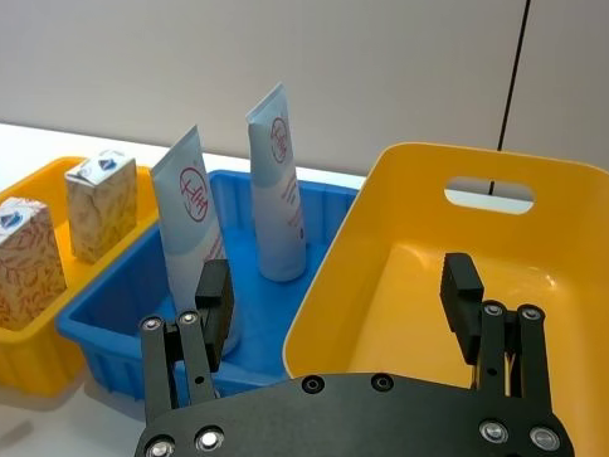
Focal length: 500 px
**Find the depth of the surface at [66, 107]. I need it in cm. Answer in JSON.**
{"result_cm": 72.0}

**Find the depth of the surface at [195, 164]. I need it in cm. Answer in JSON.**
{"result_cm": 33.1}

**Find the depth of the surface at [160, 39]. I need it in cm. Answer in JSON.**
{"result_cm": 60.6}

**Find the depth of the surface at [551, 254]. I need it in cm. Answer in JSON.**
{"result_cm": 42.4}

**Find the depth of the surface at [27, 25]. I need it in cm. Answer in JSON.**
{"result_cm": 65.7}

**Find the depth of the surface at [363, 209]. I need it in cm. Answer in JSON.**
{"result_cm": 38.2}

